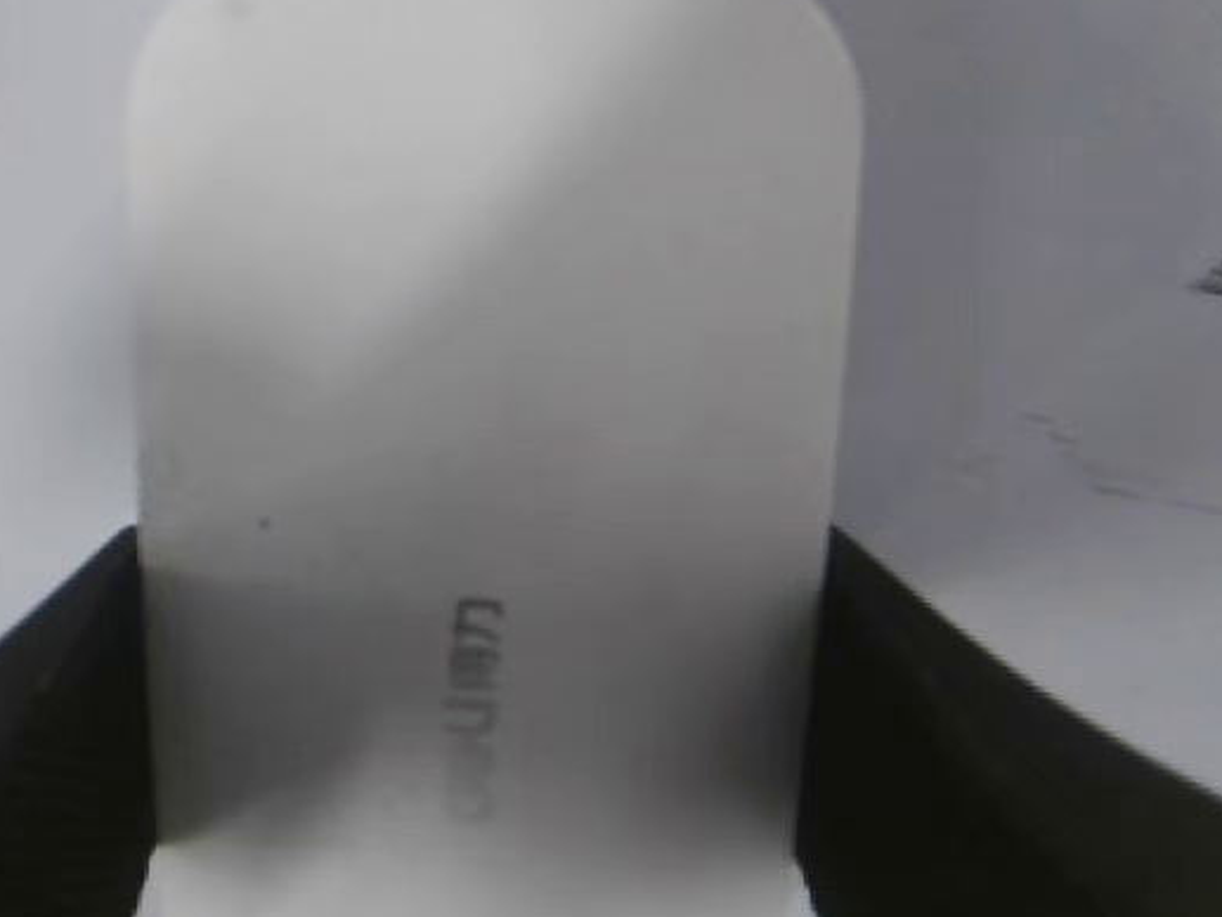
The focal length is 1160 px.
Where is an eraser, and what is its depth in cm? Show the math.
Location: (492, 353)
Edges: (140, 452), (833, 452)
Size in pixels = 833 - 140 = 693 px
Real size ≈ 5.7 cm
Distance from the camera = focal length * real size / size in pixels = 1160 * 5.7 / 693 = 9.5 cm
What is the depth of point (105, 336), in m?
0.14
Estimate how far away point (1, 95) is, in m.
0.14
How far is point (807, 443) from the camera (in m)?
0.10
